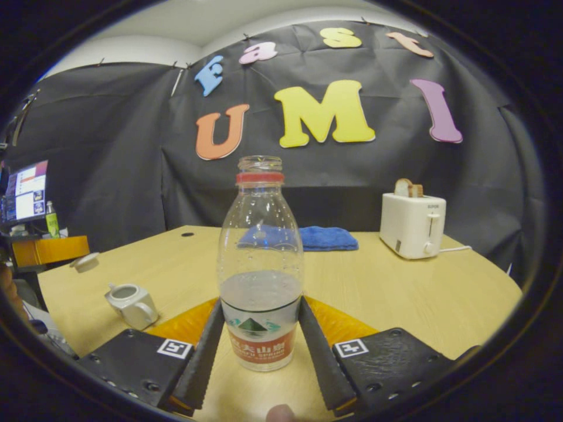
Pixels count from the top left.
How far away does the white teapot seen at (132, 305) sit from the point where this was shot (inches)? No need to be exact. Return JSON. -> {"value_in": 6}
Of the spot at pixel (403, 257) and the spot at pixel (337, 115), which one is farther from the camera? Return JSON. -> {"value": "spot at pixel (337, 115)"}
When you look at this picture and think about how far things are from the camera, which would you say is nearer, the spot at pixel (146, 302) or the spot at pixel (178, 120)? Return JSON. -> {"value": "spot at pixel (146, 302)"}
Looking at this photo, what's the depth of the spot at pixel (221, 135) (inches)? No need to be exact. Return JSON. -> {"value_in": 32}
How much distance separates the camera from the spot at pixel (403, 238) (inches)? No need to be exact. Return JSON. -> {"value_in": 16}
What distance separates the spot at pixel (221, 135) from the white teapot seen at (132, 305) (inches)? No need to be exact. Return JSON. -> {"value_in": 34}
